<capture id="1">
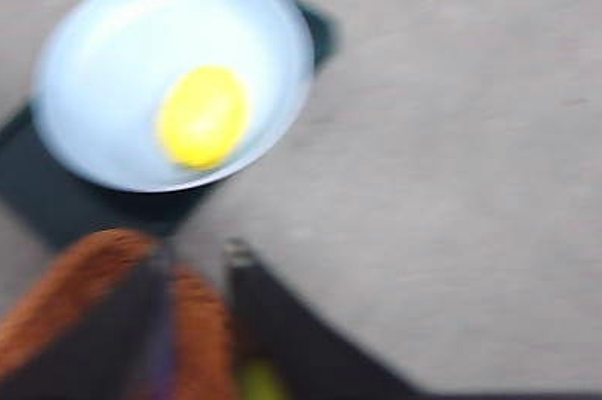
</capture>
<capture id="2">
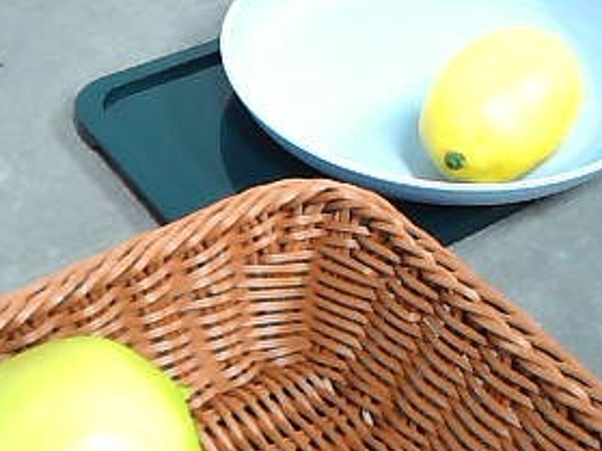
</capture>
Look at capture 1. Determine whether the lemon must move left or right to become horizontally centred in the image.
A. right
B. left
A. right
